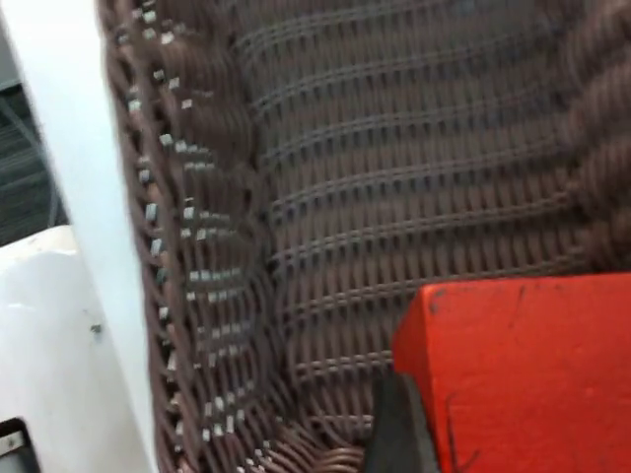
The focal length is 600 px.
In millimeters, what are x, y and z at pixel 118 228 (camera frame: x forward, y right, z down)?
(262, -85, -11)

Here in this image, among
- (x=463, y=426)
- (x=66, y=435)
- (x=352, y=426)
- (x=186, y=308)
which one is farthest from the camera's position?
(x=66, y=435)

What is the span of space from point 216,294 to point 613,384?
0.486 ft

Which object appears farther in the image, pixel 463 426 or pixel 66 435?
pixel 66 435

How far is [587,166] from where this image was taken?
0.226m

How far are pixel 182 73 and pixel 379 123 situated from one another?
0.078 metres

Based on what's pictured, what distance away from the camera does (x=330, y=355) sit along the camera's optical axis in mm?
238

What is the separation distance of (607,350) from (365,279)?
5.83 inches

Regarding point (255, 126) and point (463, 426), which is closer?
point (463, 426)

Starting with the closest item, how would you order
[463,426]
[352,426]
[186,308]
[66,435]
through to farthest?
[463,426], [186,308], [352,426], [66,435]

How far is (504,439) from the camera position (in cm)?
8.7

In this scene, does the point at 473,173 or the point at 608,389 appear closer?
the point at 608,389

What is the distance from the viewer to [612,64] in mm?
210

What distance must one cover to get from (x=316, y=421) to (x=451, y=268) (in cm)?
8.0

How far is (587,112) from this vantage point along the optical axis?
0.225 metres

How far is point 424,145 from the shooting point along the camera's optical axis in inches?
9.40

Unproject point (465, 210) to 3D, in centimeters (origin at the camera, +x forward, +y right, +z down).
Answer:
(23.5, 5.9, -1.7)

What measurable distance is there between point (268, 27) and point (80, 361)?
1.231 feet

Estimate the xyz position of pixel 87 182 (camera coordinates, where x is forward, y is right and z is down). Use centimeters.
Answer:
(26.5, -10.0, -3.1)

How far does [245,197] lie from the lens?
23.9cm

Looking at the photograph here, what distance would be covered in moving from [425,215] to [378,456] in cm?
16.5

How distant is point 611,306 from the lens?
95 millimetres

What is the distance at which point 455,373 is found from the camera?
0.301 feet
